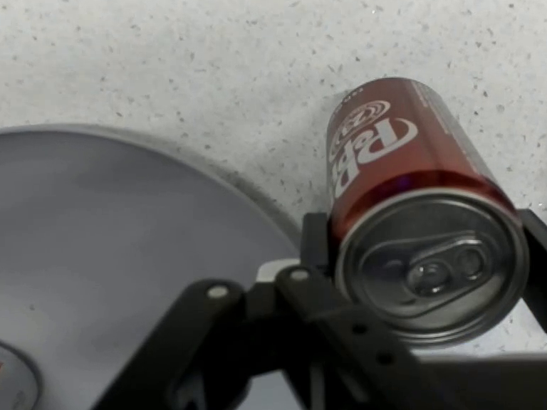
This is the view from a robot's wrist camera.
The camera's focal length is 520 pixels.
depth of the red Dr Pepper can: 0.14m.
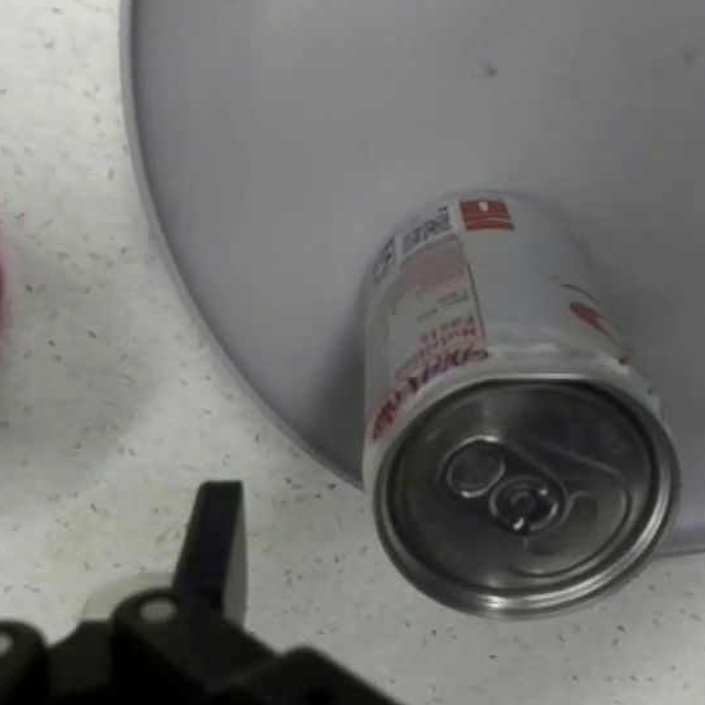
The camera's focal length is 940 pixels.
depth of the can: 0.16m.
